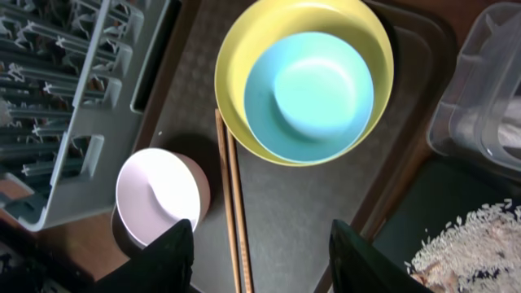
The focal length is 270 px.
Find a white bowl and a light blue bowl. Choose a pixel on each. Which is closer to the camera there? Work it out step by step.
White bowl: pixel (161, 186), depth ~ 35.5 cm
Light blue bowl: pixel (310, 96), depth ~ 28.6 cm
Comparison: 28.6 < 35.5
Closer to the camera: light blue bowl
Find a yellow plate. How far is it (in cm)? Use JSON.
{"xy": [275, 19], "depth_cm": 28.9}
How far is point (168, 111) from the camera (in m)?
0.350
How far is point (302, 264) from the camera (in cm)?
30.4
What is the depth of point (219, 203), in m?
0.333
